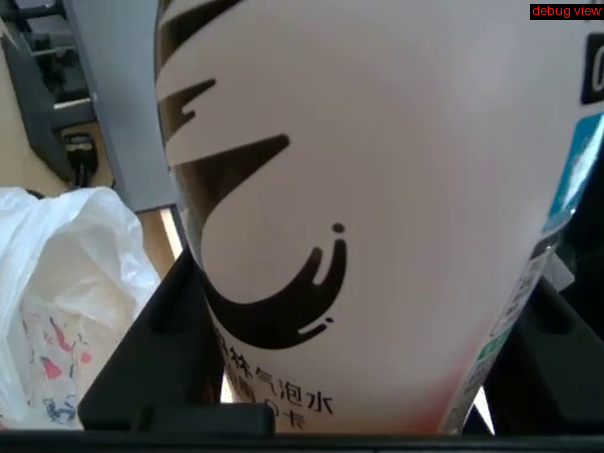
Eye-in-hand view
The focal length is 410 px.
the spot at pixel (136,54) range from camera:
34.1in
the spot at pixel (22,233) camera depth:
12.7in
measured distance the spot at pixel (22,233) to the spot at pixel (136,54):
26.3in
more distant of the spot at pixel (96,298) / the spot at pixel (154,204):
the spot at pixel (154,204)
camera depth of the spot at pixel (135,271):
19.8in
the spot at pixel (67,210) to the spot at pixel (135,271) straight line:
6.6in
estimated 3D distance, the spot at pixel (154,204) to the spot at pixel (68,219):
17.1in
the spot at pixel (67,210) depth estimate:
13.8in
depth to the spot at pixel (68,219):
13.5in
